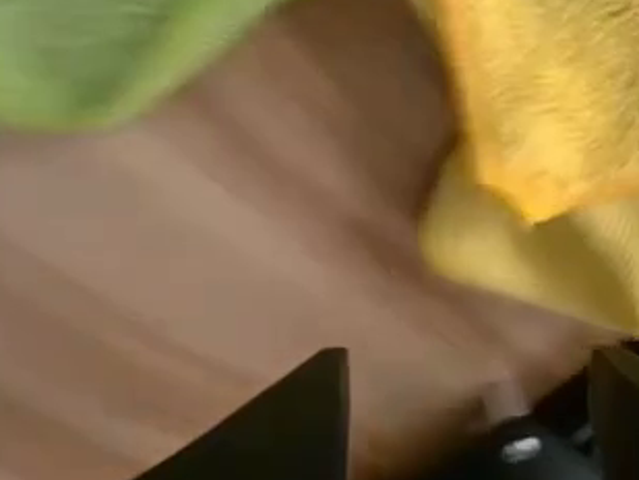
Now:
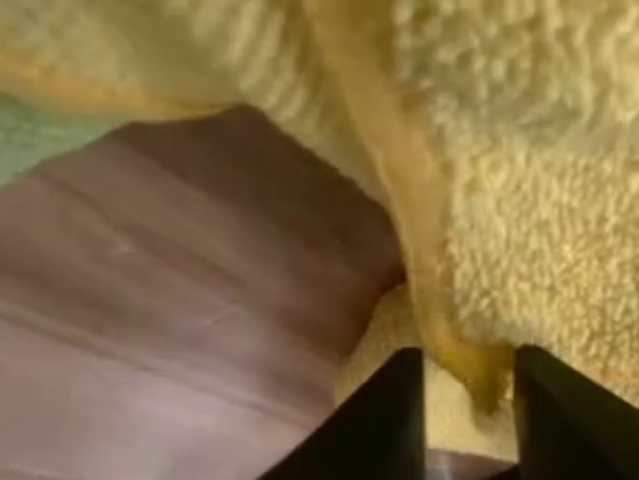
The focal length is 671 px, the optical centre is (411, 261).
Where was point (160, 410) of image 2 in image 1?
[295, 283]
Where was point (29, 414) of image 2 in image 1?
[209, 281]
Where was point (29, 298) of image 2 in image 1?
[228, 160]
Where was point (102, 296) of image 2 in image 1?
[270, 160]
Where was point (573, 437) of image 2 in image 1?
on the gripper
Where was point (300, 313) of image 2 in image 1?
[392, 181]
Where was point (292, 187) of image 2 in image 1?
[386, 67]
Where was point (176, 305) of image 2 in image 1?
[314, 170]
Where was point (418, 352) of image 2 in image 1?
on the gripper
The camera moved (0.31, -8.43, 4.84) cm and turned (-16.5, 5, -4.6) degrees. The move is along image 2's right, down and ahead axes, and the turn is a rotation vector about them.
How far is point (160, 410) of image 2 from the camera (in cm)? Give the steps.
Same point in image 1: (295, 283)
Lens distortion: small
With the camera's turn undone = (295, 283) rotated by (16.5, -5, 4.6) degrees = (235, 72)
Disparity in y = 72 - 410 = -338 px
Pixels from centre = 72 - 261 = -189 px
Depth = (focal length × move down - pixels from centre × move ahead) / disparity = (671 × (-8.43) - (-189) × 4.84) / (-338) = (-5656.53 - (-914.76)) / (-338) = -4741.77 / (-338) = 14.0 cm
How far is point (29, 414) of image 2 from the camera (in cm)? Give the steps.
Same point in image 1: (209, 281)
Lens distortion: small
With the camera's turn undone = (209, 281) rotated by (16.5, -5, 4.6) degrees = (141, 61)
Disparity in y = 61 - 414 = -353 px
Pixels from centre = 61 - 261 = -200 px
Depth = (focal length × move down - pixels from centre × move ahead) / disparity = (671 × (-8.43) - (-200) × 4.84) / (-353) = (-5656.53 - (-968)) / (-353) = -4688.53 / (-353) = 13.3 cm
